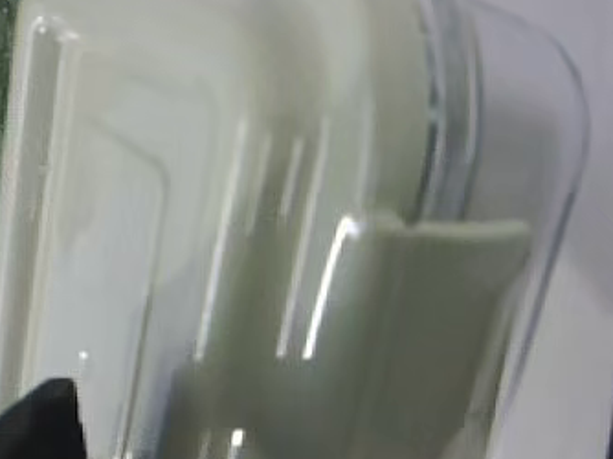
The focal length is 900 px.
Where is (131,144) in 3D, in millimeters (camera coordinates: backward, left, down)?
(-118, 22, -11)

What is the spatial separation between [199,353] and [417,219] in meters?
0.030

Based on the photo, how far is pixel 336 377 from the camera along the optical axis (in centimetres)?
9.8

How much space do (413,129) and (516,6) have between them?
58 mm

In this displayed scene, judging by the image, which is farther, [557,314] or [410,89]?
[557,314]

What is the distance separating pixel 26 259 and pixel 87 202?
28mm

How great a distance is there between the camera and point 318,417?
100 millimetres

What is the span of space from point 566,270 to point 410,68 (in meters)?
0.054

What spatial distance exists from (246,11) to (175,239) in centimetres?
2.8

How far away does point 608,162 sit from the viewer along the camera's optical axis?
127 millimetres

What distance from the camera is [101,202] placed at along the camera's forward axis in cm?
12.6

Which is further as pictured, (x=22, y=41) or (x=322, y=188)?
(x=22, y=41)

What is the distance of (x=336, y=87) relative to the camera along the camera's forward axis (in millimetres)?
93

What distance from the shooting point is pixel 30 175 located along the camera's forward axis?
0.485ft

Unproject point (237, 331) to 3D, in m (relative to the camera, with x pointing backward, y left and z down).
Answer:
(-0.101, 0.008, 0.011)

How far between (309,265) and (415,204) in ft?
0.043

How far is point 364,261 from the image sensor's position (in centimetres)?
9.3

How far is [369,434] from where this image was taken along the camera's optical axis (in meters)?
0.101

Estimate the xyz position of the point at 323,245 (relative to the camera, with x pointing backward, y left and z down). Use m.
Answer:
(-0.095, -0.002, 0.002)

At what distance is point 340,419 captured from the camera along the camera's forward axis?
10.0cm

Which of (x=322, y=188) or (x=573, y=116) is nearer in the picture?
(x=322, y=188)
